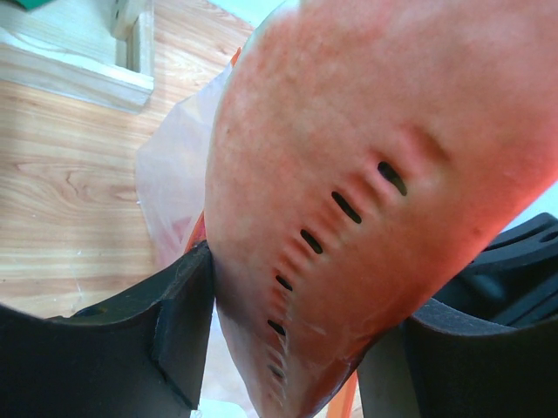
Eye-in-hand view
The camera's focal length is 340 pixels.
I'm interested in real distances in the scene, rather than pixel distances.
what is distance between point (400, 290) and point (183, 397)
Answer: 0.076 m
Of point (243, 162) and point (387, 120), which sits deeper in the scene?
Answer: point (243, 162)
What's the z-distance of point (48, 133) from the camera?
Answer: 0.327 m
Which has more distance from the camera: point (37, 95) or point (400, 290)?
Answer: point (37, 95)
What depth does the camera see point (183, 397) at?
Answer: 0.104 m
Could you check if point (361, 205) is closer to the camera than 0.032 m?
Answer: no
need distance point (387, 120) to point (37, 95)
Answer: 0.387 m
